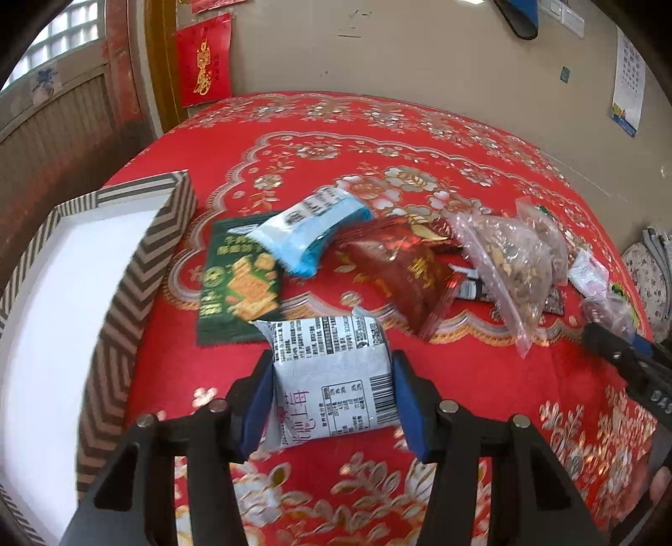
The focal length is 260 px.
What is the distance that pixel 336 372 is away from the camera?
10.2cm

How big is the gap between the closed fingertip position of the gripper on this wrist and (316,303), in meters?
0.034

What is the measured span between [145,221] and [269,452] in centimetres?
21.2

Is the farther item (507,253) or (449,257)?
(449,257)

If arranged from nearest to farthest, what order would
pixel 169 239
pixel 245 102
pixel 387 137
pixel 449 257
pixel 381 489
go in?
pixel 381 489, pixel 169 239, pixel 449 257, pixel 387 137, pixel 245 102

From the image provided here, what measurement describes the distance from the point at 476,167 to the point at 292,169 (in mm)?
246

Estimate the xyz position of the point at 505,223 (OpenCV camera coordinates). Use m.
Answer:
(0.109, -0.041, 0.132)

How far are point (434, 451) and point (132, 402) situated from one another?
0.149 metres

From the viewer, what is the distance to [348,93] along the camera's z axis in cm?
47.1

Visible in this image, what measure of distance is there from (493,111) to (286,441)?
74.5 cm

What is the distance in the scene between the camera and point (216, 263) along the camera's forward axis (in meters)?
0.148

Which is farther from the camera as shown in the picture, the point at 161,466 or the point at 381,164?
the point at 381,164

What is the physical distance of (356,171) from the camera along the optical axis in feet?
0.784

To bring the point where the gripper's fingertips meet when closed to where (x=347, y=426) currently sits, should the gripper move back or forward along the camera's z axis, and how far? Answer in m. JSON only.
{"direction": "back", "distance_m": 0.036}

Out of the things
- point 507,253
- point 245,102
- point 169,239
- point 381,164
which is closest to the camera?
point 507,253

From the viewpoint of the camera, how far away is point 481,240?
13.3 cm

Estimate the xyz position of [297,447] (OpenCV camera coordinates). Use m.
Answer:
(-0.016, 0.073, 0.103)

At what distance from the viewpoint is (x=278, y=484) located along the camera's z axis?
0.298ft

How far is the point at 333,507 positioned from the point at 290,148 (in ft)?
1.051

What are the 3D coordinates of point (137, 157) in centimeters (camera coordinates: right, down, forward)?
(-30.8, -20.9, 28.0)

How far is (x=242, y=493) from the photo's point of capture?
0.282 ft

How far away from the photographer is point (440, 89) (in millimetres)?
431

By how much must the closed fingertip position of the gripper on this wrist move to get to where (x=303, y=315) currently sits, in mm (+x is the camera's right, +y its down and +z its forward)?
(-15, -20, 13)

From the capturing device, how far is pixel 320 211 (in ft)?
0.507

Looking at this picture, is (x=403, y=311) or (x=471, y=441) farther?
(x=403, y=311)

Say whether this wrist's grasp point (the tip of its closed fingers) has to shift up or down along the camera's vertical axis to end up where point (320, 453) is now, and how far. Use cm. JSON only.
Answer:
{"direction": "down", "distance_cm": 4.1}

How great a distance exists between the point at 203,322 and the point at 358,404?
3.68 inches
